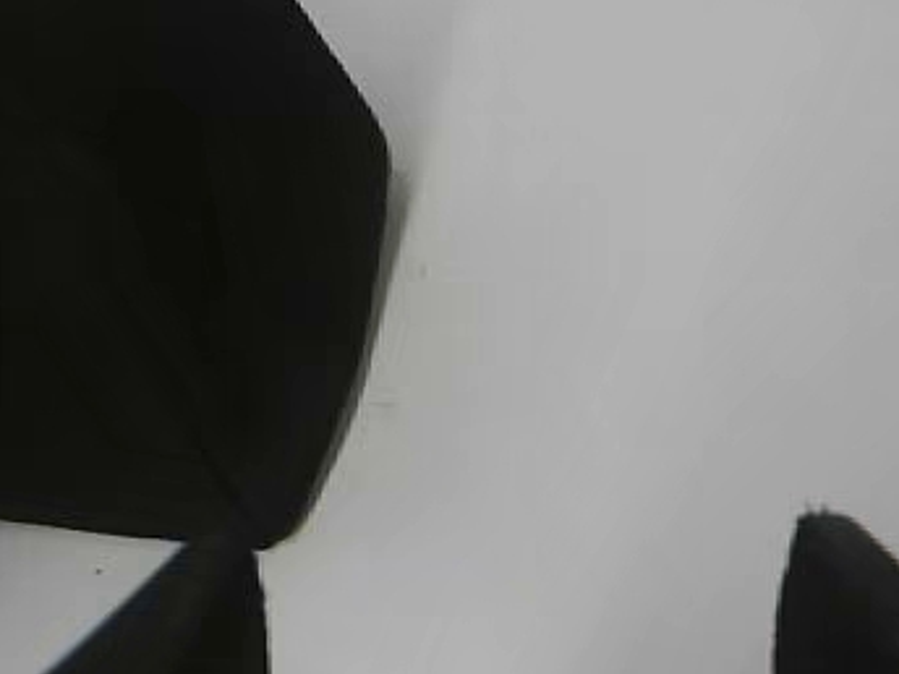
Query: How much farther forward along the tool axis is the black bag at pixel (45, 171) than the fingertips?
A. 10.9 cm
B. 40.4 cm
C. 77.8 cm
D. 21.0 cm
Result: D
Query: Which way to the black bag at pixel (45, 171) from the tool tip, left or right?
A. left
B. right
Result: A
